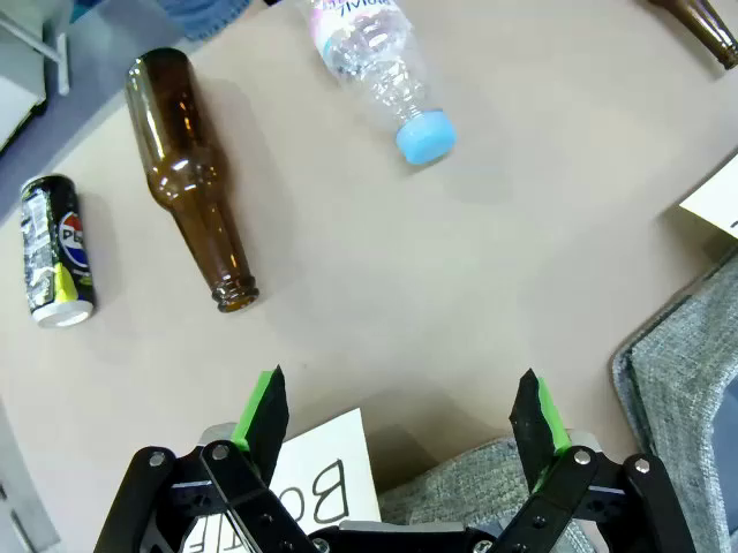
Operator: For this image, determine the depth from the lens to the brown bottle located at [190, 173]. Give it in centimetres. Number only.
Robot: 22.0
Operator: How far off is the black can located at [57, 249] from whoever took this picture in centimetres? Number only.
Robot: 25.4
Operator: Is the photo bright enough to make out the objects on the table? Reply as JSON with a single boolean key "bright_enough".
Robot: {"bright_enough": true}
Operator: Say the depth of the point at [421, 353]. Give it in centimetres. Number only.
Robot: 23.0
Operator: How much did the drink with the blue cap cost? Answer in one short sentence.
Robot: I can't tell its price from the photo.
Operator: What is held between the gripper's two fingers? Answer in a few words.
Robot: Nothing, it's open
